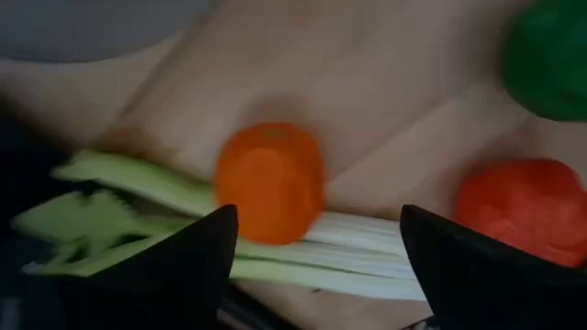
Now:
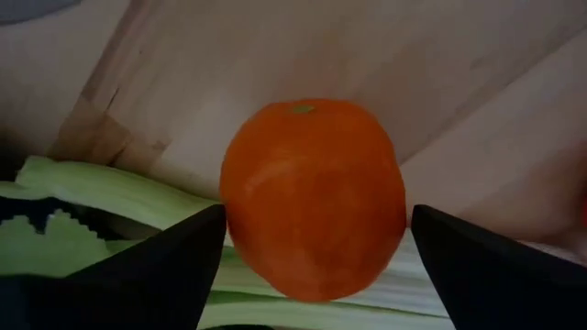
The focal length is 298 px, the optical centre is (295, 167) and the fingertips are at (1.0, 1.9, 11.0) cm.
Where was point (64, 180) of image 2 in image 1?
[107, 167]
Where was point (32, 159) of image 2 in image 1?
[85, 151]
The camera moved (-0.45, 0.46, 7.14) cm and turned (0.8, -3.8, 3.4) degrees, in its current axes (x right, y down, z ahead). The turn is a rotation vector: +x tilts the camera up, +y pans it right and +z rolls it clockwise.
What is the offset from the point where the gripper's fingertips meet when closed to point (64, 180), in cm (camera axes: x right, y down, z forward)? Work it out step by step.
Match in image 1: (107, 167)
Lens distortion: small
Without the rotation = (107, 167) rotated by (-0.8, 3.8, -3.4) degrees = (134, 181)
Disparity in x = 134 − 64 = 70 px
Pixels from centre = 134 − 295 = -161 px
Depth = (focal length × move right − pixels from centre × move ahead) / disparity = (298 × (-0.45) − (-161) × 7.14) / 70 = (-134.1 − (-1149.54)) / 70 = 1015.44 / 70 = 14.5 cm
Right of the camera ≈ -11.4 cm
Down from the camera ≈ 0.6 cm
Offset = (right, down, depth) − fingertips = (-11.4, 0.6, 14.5) − (1.0, 1.9, 11.0) = (-12.4, -1.3, 3.5) cm
Would closing now pinch that exact spot? no
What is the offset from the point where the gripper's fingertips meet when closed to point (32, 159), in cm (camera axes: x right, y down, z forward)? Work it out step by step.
Match in image 1: (85, 151)
Lens distortion: small
Without the rotation = (85, 151) rotated by (-0.8, 3.8, -3.4) degrees = (113, 167)
Disparity in x = 113 − 32 = 81 px
Pixels from centre = 113 − 295 = -182 px
Depth = (focal length × move right − pixels from centre × move ahead) / disparity = (298 × (-0.45) − (-182) × 7.14) / 81 = (-134.1 − (-1299.48)) / 81 = 1165.38 / 81 = 14.4 cm
Right of the camera ≈ -12.9 cm
Down from the camera ≈ -0.4 cm
Offset = (right, down, depth) − fingertips = (-12.9, -0.4, 14.4) − (1.0, 1.9, 11.0) = (-13.9, -2.3, 3.4) cm
Would closing now pinch that exact spot? no
